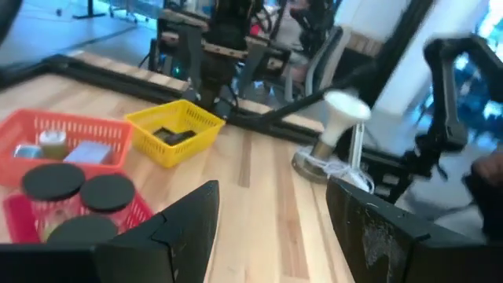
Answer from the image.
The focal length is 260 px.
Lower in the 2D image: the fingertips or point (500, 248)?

In the 2D image, point (500, 248) appears lower than the fingertips.

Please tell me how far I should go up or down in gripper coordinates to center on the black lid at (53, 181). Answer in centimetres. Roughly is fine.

The gripper should go 5 cm down.

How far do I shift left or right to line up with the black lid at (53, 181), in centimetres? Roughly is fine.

That's 19 cm left.

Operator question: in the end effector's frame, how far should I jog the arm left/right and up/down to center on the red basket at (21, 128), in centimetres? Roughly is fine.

Go 34 cm left and 5 cm down.

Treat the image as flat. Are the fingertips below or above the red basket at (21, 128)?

In the image, the fingertips are below the red basket at (21, 128).

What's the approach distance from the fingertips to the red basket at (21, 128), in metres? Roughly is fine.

About 0.24 m.

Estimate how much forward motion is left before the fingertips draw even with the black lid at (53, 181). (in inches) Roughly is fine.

The black lid at (53, 181) is 4 in ahead.

